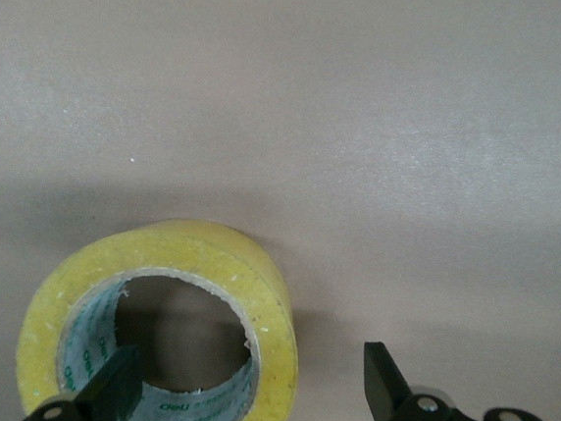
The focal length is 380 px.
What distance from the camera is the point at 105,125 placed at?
181 mm

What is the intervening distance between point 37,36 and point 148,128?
2.65 inches

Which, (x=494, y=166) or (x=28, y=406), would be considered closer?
(x=28, y=406)

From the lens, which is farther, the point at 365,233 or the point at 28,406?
the point at 365,233

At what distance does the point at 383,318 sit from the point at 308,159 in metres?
0.09

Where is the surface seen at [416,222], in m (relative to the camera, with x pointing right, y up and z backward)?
(0.066, -0.006, -0.186)

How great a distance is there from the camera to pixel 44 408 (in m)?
0.10

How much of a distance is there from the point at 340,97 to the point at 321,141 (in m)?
0.02

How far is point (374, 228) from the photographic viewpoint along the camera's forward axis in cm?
18.6

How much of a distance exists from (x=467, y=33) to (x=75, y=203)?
20.6 cm

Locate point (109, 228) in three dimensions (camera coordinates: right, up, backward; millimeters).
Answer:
(-84, -9, -184)

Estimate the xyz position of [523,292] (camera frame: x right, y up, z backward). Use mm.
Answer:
(121, -41, -189)

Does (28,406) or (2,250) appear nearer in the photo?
(28,406)

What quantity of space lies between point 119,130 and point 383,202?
0.13m

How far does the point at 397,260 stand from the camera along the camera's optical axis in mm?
187

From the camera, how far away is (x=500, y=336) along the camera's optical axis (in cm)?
19.0

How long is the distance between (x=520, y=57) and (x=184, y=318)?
206 mm

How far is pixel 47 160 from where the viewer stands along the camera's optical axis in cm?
18.2

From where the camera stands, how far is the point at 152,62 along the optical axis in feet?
0.59

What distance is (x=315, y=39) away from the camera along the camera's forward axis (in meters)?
0.18

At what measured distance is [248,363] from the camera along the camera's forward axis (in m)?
0.19
